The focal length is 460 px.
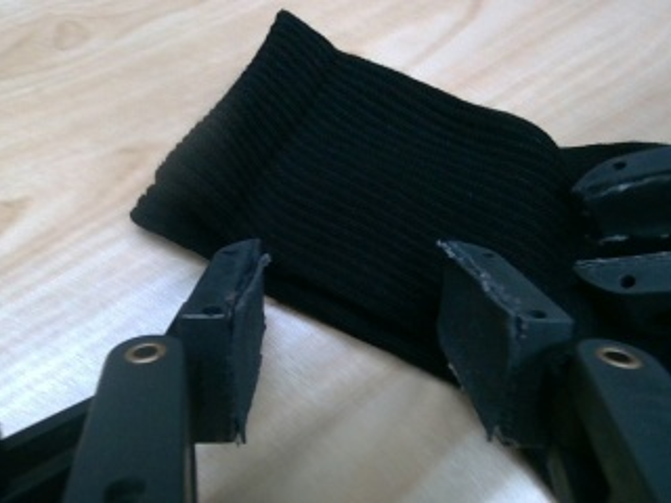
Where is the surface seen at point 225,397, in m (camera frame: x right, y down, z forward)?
(-0.017, 0.023, 0.071)

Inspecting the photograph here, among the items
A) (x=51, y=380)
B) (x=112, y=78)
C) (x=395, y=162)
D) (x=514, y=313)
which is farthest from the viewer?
(x=112, y=78)

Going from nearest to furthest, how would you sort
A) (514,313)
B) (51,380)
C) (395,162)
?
1. (514,313)
2. (51,380)
3. (395,162)

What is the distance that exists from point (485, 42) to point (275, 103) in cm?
9.4

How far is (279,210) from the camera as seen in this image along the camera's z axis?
107mm

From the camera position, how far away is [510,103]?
6.29 inches

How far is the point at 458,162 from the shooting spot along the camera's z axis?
0.406 ft

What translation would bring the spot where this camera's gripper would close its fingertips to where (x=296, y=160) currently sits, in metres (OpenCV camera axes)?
(-0.013, -0.031, 0.004)

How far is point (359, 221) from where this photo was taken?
0.351 ft

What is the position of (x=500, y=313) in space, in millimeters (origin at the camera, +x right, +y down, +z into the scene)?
(26, 10, 74)

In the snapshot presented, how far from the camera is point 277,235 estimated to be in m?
0.103

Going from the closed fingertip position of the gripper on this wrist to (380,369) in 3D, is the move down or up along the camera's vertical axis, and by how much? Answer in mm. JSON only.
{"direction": "down", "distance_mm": 20}

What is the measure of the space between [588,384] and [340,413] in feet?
0.179

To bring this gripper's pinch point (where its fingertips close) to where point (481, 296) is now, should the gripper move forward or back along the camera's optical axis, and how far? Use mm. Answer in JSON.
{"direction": "back", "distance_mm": 33}

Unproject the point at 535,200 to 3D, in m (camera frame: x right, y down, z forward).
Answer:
(0.049, -0.013, 0.116)

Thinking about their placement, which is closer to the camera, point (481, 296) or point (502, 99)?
point (481, 296)

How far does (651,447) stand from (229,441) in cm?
5.7

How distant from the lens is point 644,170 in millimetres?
115

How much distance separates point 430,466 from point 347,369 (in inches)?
1.07

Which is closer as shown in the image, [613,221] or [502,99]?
[613,221]

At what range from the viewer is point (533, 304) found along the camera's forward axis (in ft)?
0.243

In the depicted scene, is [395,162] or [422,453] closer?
[422,453]

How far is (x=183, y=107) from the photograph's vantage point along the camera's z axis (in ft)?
0.459

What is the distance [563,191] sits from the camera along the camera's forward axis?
0.118 m

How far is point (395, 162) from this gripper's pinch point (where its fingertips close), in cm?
3.4

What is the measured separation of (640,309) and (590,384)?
0.163 ft

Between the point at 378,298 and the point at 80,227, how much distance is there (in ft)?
0.262
